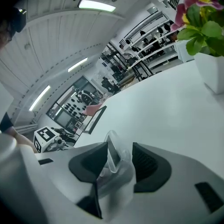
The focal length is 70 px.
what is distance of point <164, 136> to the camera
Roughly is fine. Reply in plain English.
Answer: The distance from the camera to point <164, 136> is 9 centimeters.
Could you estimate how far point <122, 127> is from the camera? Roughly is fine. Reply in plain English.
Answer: The picture puts point <122, 127> at a depth of 19 centimeters.
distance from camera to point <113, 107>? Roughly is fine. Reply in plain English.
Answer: Point <113, 107> lies at roughly 36 centimeters from the camera.
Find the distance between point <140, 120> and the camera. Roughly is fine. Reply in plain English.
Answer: The depth of point <140, 120> is 15 centimeters.
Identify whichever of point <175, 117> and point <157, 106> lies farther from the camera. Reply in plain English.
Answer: Checking point <175, 117> against point <157, 106>, the farther from the camera turns out to be point <157, 106>.
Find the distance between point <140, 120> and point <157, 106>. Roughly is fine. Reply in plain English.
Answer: Between point <140, 120> and point <157, 106>, the distance is 5 centimeters.
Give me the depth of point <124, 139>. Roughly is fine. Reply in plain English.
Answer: The depth of point <124, 139> is 15 centimeters.
